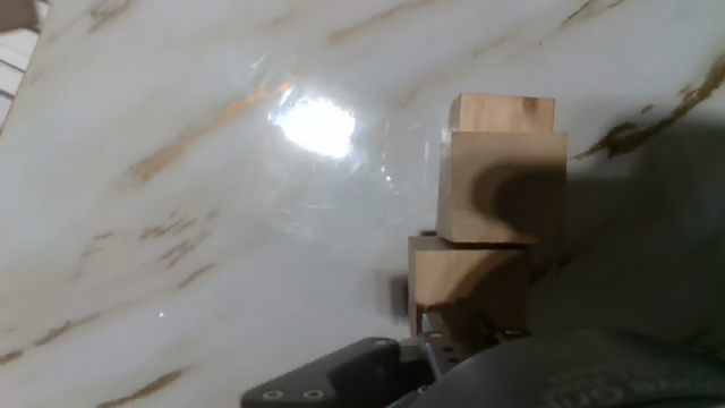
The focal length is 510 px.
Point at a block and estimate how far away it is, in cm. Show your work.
Location: (502, 181)
Opposite edges: (500, 243), (503, 133)
Apparent size = sqrt((503 - 500)^2 + (243 - 133)^2) = 110 px
Physical size: about 4.7 cm
Distance = focal length * physical size / apparent size = 510 * 4.7 / 110 = 21.8 cm
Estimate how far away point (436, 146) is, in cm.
31.8
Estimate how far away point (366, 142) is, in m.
0.319
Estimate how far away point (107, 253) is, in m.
0.333
